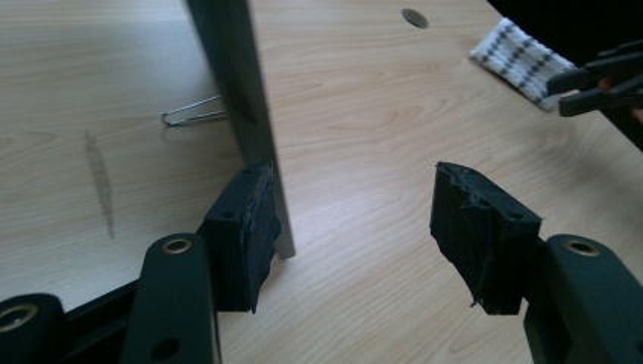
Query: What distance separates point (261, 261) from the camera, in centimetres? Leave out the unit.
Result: 8.9
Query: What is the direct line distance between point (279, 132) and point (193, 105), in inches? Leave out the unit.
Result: 3.2
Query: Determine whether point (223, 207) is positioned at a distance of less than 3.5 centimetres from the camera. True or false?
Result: False
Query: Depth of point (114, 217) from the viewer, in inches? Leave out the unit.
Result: 9.1
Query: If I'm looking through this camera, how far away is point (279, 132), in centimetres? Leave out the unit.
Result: 31.6
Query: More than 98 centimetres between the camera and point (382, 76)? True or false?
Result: False
